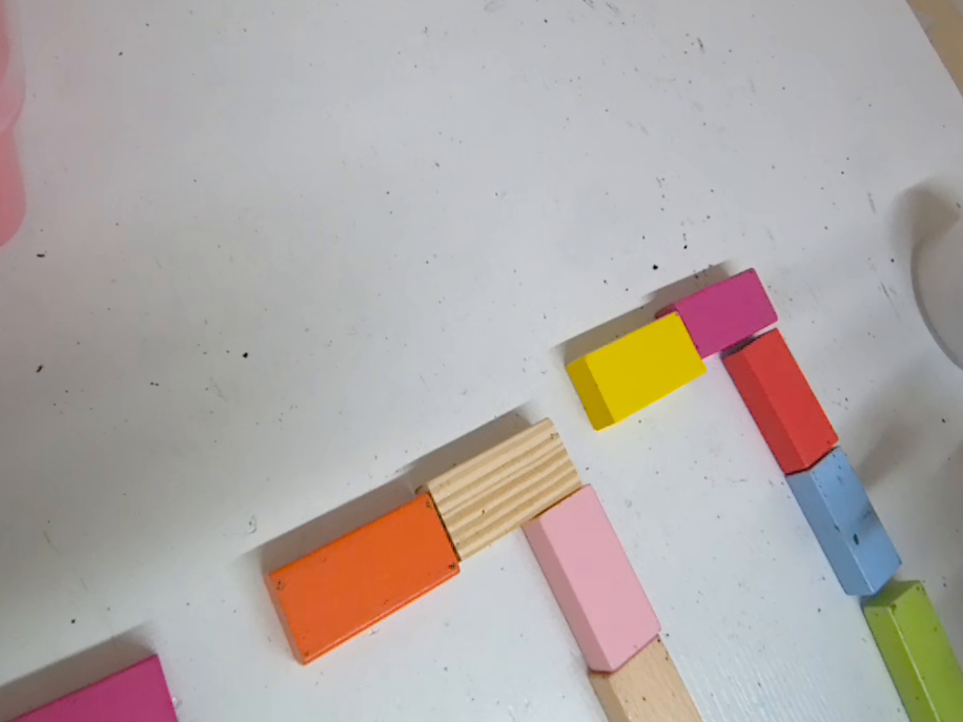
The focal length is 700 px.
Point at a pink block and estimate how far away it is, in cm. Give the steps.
Position in the image: (575, 544)
Edges: (557, 599), (629, 563)
Span in the image = √((629 - 557)² + (599 - 563)²) = 80 px
True span ≈ 3.1 cm
Depth = focal length · true span / span in the image = 700 · 3.1 / 80 = 27.1 cm
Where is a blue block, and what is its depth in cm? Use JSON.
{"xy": [827, 492], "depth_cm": 33.2}
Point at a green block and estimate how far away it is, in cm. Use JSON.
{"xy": [919, 658], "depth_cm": 32.6}
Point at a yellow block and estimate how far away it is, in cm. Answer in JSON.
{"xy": [638, 369], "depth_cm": 30.5}
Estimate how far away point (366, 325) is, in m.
0.274
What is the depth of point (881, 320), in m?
0.405
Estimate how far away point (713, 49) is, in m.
0.415
